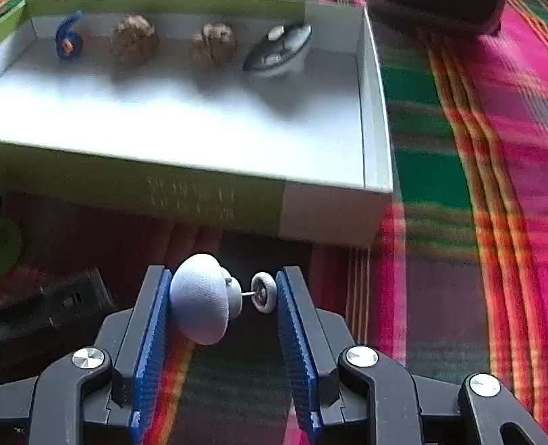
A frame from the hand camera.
What's the camera depth reading for pixel 453,183, in meters? Reply in plain English.
The range from the camera to pixel 453,183 is 0.190m.
Note to self: check how much farther pixel 505,348 is from the camera than pixel 180,321. Use meters. Reply in plain English.
Pixel 505,348 is more remote from the camera than pixel 180,321 by 0.033m.
For this image, determine the depth of pixel 526,329. Use meters. Reply in plain English.
In camera coordinates, pixel 526,329 has a depth of 0.146m.
Can you tell how far pixel 173,262 is from the camera, in meters? Reply in plain English.
The scene depth at pixel 173,262 is 0.159m.
whats closer to the camera pixel 499,159 or pixel 313,396
Reply in plain English.
Looking at pixel 499,159 and pixel 313,396, what sits nearer the lens is pixel 313,396.
